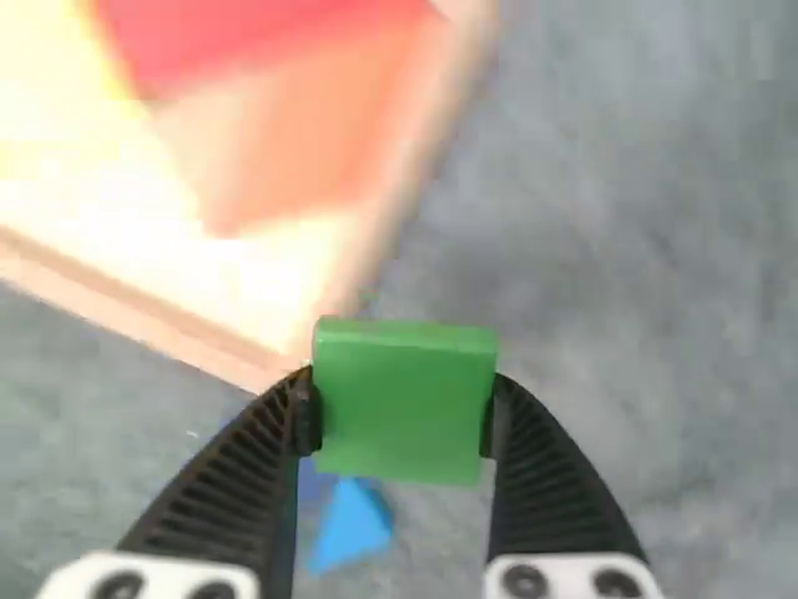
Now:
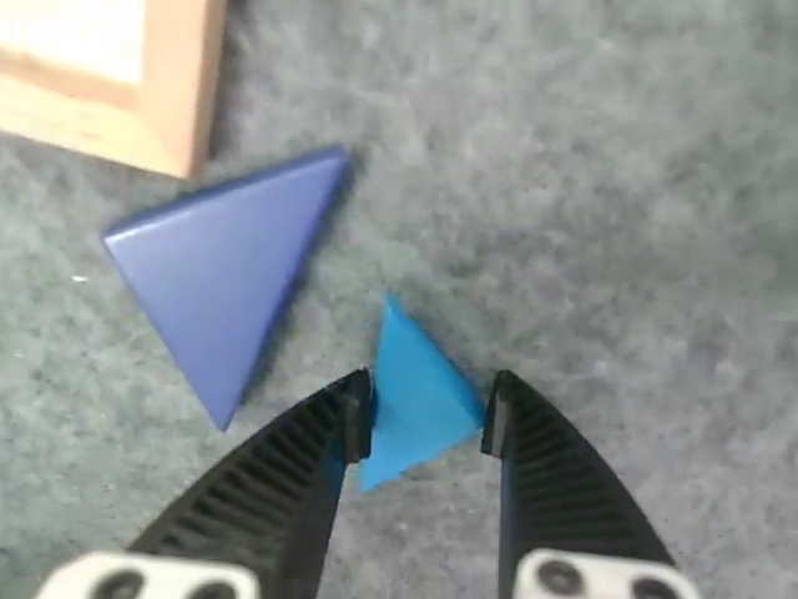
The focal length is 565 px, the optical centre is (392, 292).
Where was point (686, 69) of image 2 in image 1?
[564, 391]
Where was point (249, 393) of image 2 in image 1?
hidden
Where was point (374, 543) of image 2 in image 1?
out of view
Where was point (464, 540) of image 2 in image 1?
out of view
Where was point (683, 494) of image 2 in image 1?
out of view
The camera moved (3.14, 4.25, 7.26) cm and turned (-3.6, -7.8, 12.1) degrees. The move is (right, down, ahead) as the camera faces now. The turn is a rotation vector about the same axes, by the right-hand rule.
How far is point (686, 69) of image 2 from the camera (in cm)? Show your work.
Match in image 1: (564, 391)
Lens distortion: small
Without the rotation = (564, 391) rotated by (3.6, 7.8, -12.1) degrees = (665, 311)
Shift in y = 311 - 69 = 242 px
Pixels from centre = 311 - 292 = 19 px
Depth = (focal length · move down - pixels from centre · move ahead) / shift = (565 · 4.25 - 19 · 7.26) / 242 = (2401.25 - 137.94) / 242 = 2263.31 / 242 = 9.4 cm
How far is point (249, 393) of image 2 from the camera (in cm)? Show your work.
Match in image 1: hidden, so can't triangulate
Estimated depth ≈ 12.8 cm
